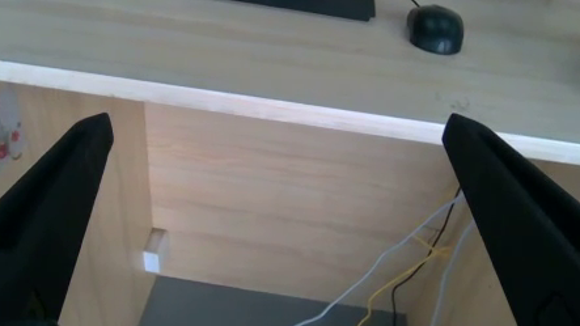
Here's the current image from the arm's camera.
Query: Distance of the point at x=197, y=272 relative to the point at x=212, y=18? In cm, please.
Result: 91.9
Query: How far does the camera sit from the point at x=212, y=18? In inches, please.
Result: 16.6
